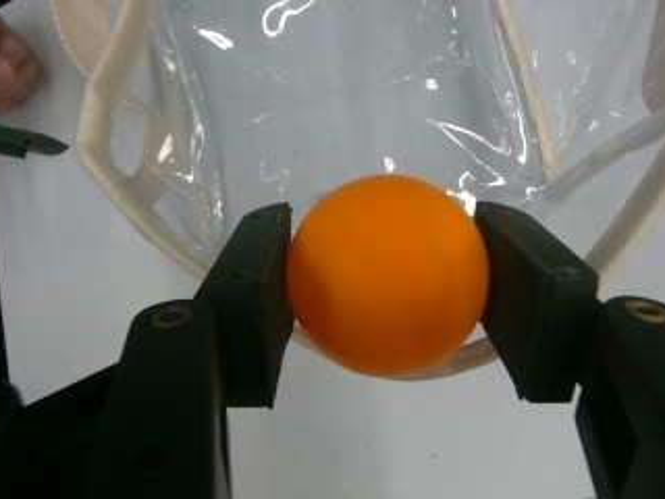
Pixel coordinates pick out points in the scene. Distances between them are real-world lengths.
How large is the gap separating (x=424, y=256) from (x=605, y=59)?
0.301m

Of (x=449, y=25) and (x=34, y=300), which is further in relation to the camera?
(x=34, y=300)

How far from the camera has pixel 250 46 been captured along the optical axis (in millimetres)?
332

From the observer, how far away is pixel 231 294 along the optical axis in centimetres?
7.7

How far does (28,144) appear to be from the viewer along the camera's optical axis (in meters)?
0.244

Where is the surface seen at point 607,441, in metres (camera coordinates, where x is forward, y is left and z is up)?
(0.066, -0.042, -0.029)

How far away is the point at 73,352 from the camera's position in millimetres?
330

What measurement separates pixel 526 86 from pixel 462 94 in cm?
4.4

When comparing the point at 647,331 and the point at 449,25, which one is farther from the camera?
the point at 449,25

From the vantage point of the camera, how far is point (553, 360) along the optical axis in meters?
0.079

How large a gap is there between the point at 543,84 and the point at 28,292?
396 mm

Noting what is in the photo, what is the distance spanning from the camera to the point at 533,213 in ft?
0.982

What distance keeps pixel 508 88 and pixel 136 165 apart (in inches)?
10.65

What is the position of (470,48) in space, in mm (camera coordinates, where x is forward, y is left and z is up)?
(312, -97, 141)

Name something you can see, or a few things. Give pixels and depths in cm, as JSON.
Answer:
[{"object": "orange ball", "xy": [387, 285], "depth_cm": 8.7}]

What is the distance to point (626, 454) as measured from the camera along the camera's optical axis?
2.45 inches

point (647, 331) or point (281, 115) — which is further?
point (281, 115)

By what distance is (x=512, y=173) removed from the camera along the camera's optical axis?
11.91 inches
